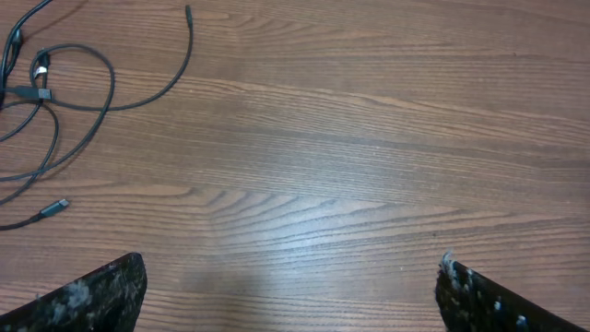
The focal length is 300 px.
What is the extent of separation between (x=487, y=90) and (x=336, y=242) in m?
0.352

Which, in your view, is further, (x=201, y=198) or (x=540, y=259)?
(x=540, y=259)

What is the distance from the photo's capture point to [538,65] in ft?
1.667

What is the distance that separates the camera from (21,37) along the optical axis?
1.366ft

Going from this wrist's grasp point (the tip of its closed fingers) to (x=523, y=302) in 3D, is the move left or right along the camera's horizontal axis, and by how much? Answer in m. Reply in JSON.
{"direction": "right", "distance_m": 0.051}

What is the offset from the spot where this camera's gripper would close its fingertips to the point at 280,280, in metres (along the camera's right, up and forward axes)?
(-0.017, -0.101, 0.257)

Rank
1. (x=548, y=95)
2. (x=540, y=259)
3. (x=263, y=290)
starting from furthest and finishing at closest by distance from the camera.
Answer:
(x=548, y=95) > (x=540, y=259) > (x=263, y=290)

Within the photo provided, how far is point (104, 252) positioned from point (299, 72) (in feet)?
1.132

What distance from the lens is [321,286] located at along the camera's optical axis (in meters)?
0.355

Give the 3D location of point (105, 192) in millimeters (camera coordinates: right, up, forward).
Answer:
(-232, -31, 362)

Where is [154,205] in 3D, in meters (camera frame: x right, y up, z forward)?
(-0.172, -0.047, 0.363)

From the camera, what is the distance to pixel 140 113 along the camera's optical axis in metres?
0.399

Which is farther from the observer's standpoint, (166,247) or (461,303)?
(166,247)

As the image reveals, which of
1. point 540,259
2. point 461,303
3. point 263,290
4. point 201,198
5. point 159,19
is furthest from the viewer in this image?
point 159,19

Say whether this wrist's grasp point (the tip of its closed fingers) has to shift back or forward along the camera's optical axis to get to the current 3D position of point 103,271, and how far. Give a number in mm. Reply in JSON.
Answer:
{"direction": "back", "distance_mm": 19}

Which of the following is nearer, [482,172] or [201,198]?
[201,198]

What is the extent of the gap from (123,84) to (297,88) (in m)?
0.241

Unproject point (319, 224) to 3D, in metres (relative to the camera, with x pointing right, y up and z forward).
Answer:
(0.029, -0.073, 0.378)

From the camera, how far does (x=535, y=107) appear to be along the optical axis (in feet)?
1.566

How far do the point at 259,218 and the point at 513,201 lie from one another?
0.355m

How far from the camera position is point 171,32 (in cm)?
44.6

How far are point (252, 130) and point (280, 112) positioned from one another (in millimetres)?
48

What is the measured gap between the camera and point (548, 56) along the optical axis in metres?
0.516

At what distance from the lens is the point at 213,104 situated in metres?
0.415

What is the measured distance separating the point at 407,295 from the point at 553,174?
297mm

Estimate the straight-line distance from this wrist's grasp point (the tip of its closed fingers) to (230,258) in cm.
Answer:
28.0

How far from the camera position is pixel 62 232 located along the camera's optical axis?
1.122ft
